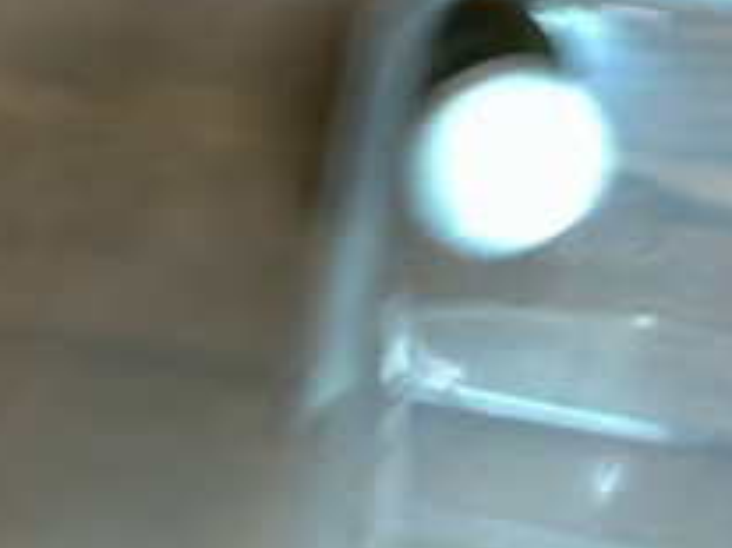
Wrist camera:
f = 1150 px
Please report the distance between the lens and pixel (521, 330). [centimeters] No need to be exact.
Estimated at 32 centimeters.
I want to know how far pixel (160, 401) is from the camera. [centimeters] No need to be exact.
It's about 32 centimeters away.
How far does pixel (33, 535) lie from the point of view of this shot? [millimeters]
I'd say 334 millimeters.
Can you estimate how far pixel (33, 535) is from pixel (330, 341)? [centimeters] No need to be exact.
Looks like 11 centimeters.
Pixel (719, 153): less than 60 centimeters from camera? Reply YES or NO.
YES
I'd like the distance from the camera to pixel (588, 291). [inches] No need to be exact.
Depth: 12 inches.
